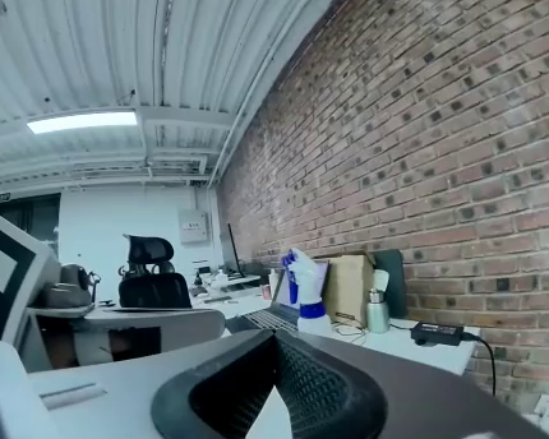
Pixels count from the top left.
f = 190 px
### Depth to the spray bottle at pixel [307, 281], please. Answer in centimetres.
22.9 cm, roughly.

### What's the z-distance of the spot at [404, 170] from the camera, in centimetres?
That's 63.0 cm.

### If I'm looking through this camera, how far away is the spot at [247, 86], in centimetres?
It's about 176.6 cm away.

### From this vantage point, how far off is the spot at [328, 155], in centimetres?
Roughly 97.1 cm from the viewpoint.

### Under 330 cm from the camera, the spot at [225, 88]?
yes

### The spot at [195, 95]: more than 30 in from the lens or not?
yes

